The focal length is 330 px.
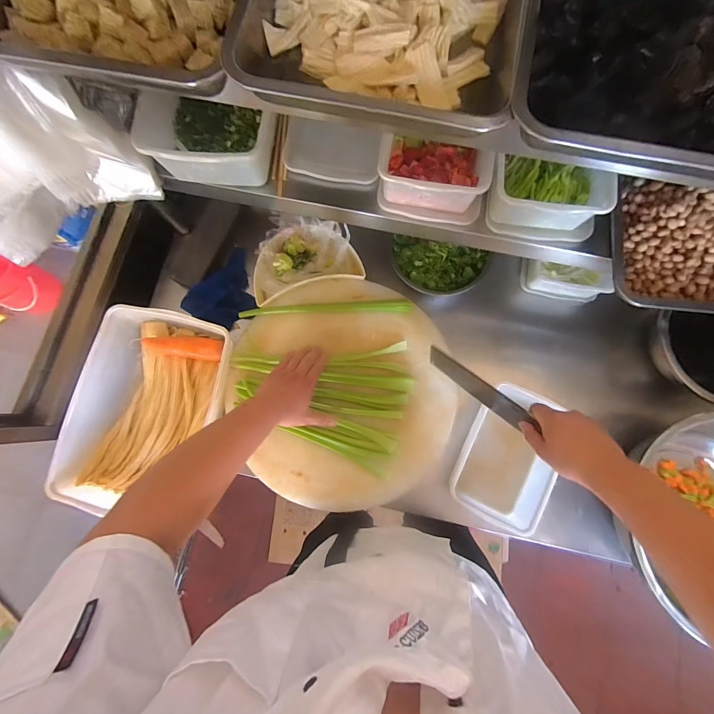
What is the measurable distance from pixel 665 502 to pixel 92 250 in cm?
101.8

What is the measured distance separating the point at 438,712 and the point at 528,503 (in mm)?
511

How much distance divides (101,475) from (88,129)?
0.628 meters

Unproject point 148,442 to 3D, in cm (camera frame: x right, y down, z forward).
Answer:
(-41.9, 17.1, 65.9)

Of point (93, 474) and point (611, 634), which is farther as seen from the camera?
point (611, 634)

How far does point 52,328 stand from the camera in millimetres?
662

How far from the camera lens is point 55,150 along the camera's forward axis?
0.435 metres

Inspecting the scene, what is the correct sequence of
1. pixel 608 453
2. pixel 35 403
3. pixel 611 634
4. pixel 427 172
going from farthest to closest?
pixel 611 634, pixel 35 403, pixel 427 172, pixel 608 453

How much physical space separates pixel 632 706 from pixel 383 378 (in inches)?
64.60

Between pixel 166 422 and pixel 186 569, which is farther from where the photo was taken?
pixel 186 569

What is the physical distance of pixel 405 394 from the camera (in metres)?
0.670

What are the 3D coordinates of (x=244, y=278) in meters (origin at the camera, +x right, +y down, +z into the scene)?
(-0.271, -0.189, 0.790)

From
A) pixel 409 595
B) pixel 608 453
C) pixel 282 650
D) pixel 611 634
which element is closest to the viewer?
pixel 282 650

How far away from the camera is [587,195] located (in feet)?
1.715

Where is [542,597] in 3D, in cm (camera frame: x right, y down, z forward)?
(79.0, 102.9, 140.0)

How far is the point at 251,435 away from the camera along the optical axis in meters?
0.470

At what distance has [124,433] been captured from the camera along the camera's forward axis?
2.311 ft

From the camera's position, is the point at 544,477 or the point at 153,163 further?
the point at 544,477

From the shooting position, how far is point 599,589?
133.7cm

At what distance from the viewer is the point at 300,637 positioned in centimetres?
27.7

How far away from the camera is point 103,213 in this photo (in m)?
0.689

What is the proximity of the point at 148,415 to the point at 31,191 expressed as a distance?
1.387 ft

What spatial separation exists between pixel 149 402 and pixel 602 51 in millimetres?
862
